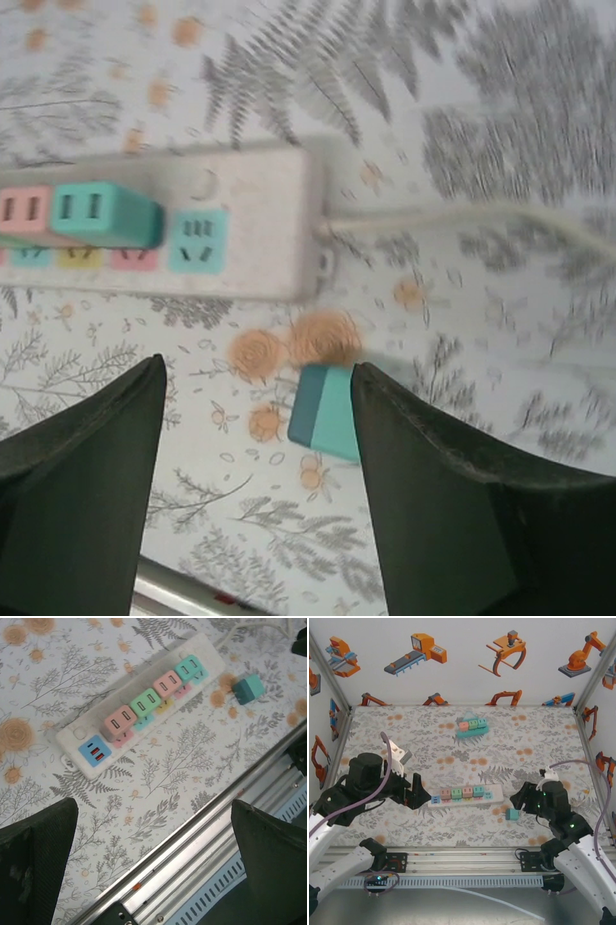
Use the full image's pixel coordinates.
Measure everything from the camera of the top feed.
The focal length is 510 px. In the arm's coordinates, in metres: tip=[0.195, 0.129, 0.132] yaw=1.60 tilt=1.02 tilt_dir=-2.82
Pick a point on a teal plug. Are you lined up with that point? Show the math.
Teal plug: pixel (322, 414)
Where the gripper would land if lowered straight down: (364, 362)
Error right in the picture: about -0.014 m
Error up in the picture: about -0.024 m
Picture right, in the arm's axes = (cos(yaw), sin(yaw)) = (cos(1.60), sin(1.60)) = (-0.029, 1.000)
Picture up, in the arm's axes = (-sin(yaw), cos(yaw)) = (-1.000, -0.029)
Move = error right * picture right + error up * picture up = -0.014 * (-0.029, 1.000) + (-0.024) * (-1.000, -0.029) = (0.024, -0.013) m
New position = tip + move = (0.195, 0.129) + (0.024, -0.013) = (0.219, 0.116) m
Length of the move = sqrt(0.024^2 + (-0.013)^2) = 0.027 m
Lined up (within 0.02 m)? 0.027 >= 0.02, so no
